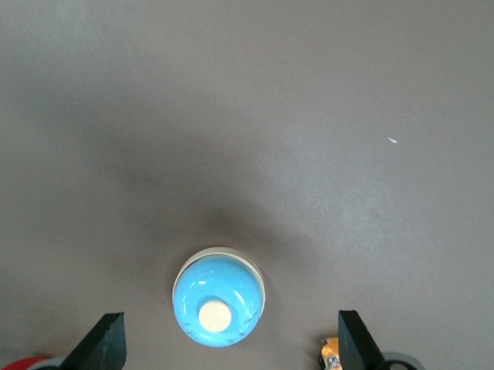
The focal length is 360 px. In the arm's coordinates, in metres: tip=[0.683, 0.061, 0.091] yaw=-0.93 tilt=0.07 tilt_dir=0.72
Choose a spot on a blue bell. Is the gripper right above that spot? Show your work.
Blue bell: at (217, 297)
Spot straight below the gripper: (238, 274)
Gap right in the image ≈ -0.012 m
Gap up in the image ≈ -0.012 m
Image right, in the arm's axes = (cos(yaw), sin(yaw)) = (cos(-0.93), sin(-0.93)) = (0.598, -0.802)
Image up, in the arm's axes = (-sin(yaw), cos(yaw)) = (0.802, 0.598)
Move = gap right × image right + gap up × image up = -0.012 × (0.598, -0.802) + (-0.012) × (0.802, 0.598) = (-0.017, 0.002) m
Target = tip + move = (0.683, 0.061) + (-0.017, 0.002) = (0.666, 0.063) m
Length of the move = √((-0.017)² + 0.002²) = 0.017 m
Lined up (within 0.02 m)? 0.017 < 0.02, so yes
